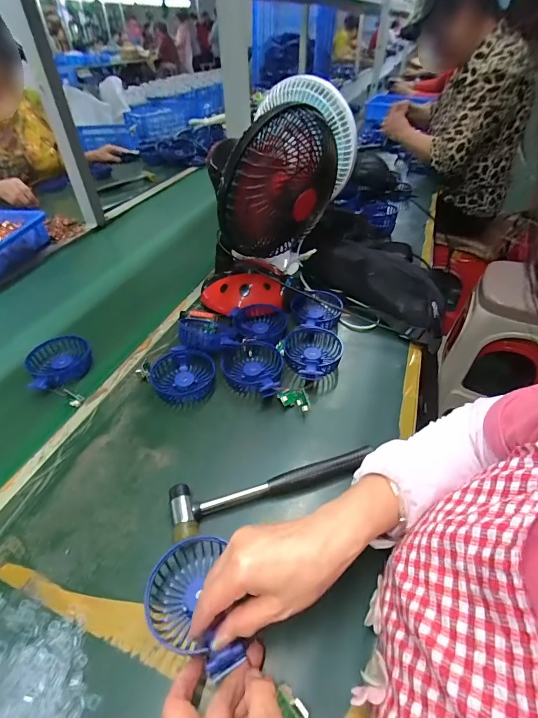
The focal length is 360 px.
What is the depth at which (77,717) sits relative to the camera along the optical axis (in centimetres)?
28.0

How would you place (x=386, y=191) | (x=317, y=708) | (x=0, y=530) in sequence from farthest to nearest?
(x=386, y=191)
(x=0, y=530)
(x=317, y=708)

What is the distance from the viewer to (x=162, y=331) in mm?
638

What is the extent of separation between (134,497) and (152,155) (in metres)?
1.25

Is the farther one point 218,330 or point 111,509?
point 218,330

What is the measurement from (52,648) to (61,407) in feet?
1.13

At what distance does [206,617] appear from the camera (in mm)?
277

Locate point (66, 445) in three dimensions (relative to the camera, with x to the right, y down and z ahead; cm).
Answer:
(-25.3, 10.7, 45.4)

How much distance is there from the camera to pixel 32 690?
0.935 feet

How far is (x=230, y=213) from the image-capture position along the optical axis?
49.9 cm

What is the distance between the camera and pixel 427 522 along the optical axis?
288mm

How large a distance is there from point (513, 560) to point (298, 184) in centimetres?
47.9

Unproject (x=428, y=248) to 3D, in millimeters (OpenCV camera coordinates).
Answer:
(374, -260, 854)

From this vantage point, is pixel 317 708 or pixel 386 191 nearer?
pixel 317 708

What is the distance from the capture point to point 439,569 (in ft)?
0.82

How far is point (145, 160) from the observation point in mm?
1301

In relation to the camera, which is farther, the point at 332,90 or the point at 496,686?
the point at 332,90

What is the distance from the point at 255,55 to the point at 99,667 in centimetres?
241.4

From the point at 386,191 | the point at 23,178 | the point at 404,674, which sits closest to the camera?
the point at 404,674

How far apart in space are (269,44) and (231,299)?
1698 millimetres

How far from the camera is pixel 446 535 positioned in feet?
0.83

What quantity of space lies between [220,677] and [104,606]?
0.427 feet

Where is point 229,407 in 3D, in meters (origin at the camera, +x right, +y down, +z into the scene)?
(-0.055, 0.068, 0.511)
